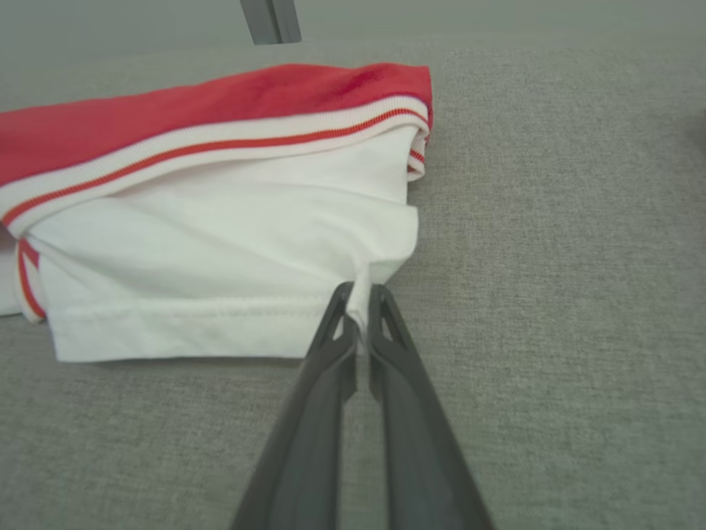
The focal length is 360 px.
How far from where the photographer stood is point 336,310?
94mm

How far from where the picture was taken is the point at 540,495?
98 mm

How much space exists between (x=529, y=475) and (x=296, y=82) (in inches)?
6.33

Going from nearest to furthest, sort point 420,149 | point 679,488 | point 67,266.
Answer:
point 679,488 → point 67,266 → point 420,149

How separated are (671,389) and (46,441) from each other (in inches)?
7.97

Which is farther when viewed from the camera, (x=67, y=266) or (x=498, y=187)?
(x=498, y=187)

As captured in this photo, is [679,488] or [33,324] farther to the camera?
[33,324]

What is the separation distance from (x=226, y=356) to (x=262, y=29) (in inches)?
22.71

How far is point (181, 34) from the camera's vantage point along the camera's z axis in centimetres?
54.5

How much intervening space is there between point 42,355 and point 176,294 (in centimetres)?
6.7

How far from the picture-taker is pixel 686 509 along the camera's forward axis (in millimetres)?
93

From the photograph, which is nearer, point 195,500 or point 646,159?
point 195,500

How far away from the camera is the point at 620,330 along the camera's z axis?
120 mm

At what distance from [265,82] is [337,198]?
0.064 m

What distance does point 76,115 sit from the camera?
138 mm

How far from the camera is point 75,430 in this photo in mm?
117

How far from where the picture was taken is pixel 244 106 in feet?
0.473

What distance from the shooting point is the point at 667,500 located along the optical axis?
9.5cm

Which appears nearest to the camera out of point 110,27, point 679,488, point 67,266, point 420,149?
point 679,488

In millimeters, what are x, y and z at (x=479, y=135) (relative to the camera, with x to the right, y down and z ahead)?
(62, -63, 177)

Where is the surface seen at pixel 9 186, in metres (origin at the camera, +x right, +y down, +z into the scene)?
(-0.116, -0.027, 0.117)

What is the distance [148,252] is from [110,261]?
0.012 metres

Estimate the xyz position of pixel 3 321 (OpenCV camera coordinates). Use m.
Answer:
(-0.143, 0.023, 0.142)
